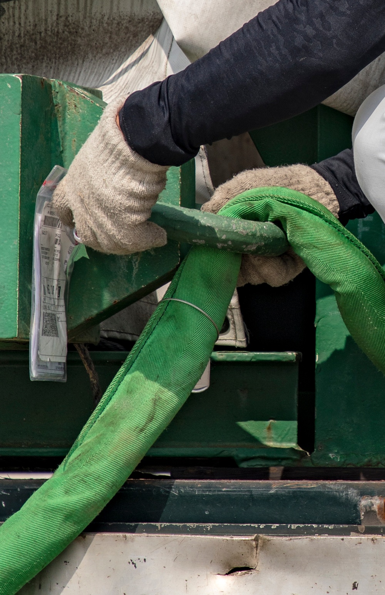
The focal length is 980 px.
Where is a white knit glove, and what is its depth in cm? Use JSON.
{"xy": [111, 192], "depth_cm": 107.8}
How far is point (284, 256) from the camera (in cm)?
124.4
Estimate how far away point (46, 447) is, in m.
1.325
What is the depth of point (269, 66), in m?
1.052
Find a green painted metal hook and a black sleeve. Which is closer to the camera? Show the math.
Green painted metal hook: pixel (220, 231), depth ≈ 115.2 cm
Black sleeve: pixel (345, 185), depth ≈ 129.8 cm
Comparison: 115.2 < 129.8
Closer: green painted metal hook
